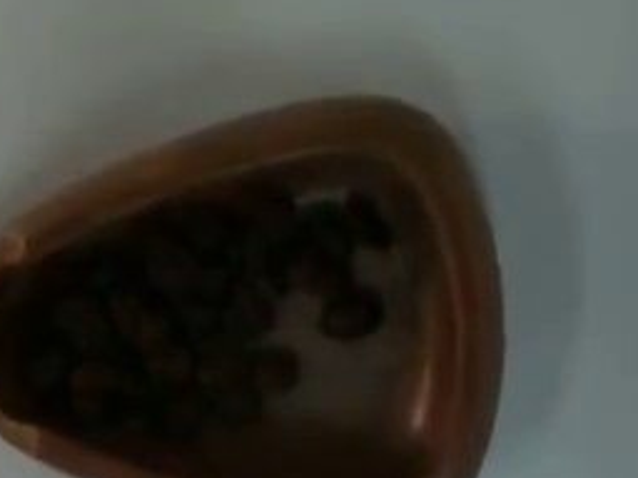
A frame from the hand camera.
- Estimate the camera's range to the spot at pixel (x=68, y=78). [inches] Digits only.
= 10.8
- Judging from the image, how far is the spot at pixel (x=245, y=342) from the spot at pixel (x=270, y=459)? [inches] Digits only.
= 0.8
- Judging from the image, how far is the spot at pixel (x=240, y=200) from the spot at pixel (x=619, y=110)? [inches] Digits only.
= 2.7
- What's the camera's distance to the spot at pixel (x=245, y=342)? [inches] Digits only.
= 10.8
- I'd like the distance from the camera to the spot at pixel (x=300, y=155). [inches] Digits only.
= 9.8
